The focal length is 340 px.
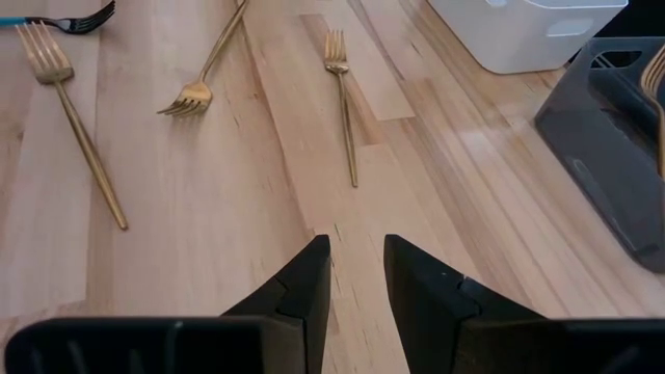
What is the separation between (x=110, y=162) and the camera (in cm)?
24.5

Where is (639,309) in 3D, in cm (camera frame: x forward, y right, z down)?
(24.6, 22.6, 8.8)

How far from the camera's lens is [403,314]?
3.48 inches

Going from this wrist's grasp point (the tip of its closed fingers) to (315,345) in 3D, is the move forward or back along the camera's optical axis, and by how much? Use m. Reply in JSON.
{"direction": "back", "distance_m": 0.039}

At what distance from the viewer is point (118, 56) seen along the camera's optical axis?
0.308 metres

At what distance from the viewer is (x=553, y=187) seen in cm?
30.1

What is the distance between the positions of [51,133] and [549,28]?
0.453 m

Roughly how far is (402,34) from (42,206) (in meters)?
0.382

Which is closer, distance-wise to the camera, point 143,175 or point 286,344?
point 286,344

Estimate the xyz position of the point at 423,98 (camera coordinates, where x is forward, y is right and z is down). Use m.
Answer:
(0.342, 0.093, -0.091)

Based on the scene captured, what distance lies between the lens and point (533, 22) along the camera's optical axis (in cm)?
32.7

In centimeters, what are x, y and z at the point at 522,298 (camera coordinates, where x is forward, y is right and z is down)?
(23.6, 13.4, 7.7)

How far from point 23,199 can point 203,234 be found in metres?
0.119

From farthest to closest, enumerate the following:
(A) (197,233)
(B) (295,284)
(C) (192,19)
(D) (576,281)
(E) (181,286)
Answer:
(C) (192,19), (D) (576,281), (A) (197,233), (E) (181,286), (B) (295,284)

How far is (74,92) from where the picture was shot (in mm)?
277

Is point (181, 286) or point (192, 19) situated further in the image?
point (192, 19)

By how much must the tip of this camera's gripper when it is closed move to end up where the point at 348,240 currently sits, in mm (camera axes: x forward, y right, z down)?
(132, 2, 18)

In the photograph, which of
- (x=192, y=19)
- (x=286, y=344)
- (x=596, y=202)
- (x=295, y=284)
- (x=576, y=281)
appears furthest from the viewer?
(x=192, y=19)

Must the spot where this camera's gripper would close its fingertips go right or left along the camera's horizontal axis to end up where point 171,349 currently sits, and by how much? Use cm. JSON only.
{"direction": "left", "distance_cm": 2.7}

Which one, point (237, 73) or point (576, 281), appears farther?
point (237, 73)

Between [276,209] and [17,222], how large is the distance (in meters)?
0.162

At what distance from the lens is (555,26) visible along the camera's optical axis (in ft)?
1.100

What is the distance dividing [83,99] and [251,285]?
0.697 ft

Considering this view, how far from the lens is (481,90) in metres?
0.363

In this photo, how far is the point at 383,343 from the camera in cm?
20.6

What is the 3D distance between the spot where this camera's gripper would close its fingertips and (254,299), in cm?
5.2

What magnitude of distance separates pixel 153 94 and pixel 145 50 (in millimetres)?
61
